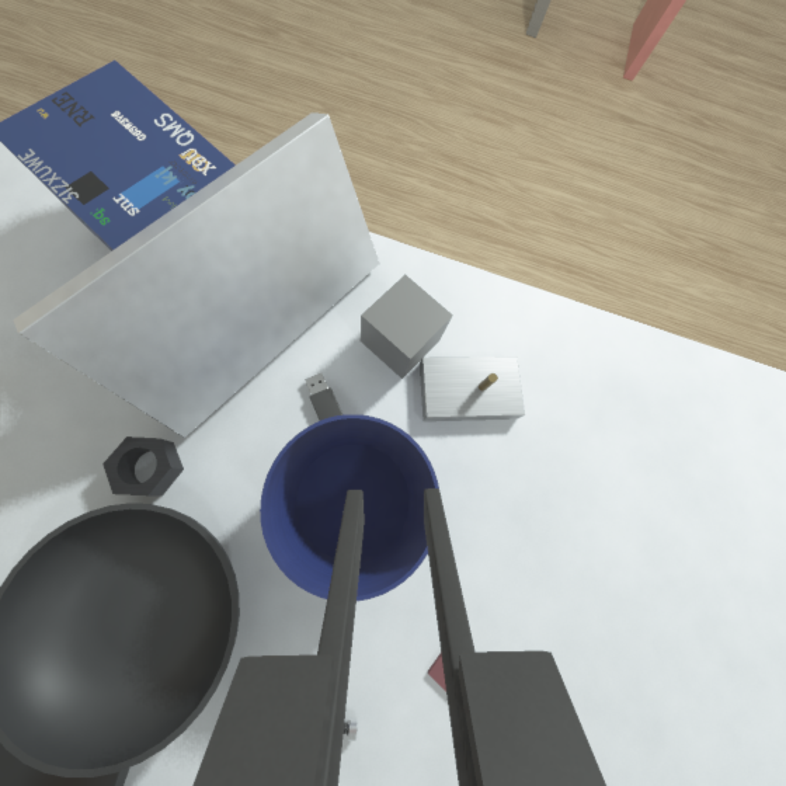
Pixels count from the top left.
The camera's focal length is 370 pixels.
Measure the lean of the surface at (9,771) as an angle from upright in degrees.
about 90 degrees
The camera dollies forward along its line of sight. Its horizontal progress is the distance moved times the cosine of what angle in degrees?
about 74 degrees
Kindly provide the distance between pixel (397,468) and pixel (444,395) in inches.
about 2.2in
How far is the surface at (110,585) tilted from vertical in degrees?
about 90 degrees
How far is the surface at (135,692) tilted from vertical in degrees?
about 61 degrees
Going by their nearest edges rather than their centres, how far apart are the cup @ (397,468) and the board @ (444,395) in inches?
about 1.2in
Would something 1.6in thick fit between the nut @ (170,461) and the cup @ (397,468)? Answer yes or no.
yes
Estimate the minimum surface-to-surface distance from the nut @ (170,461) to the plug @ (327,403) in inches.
about 3.4in
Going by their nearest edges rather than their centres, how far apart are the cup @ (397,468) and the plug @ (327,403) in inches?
about 0.4in
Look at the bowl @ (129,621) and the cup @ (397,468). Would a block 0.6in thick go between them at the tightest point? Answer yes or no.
yes
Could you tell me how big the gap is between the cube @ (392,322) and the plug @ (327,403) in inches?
about 1.4in
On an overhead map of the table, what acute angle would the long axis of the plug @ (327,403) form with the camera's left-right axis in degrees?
about 65 degrees
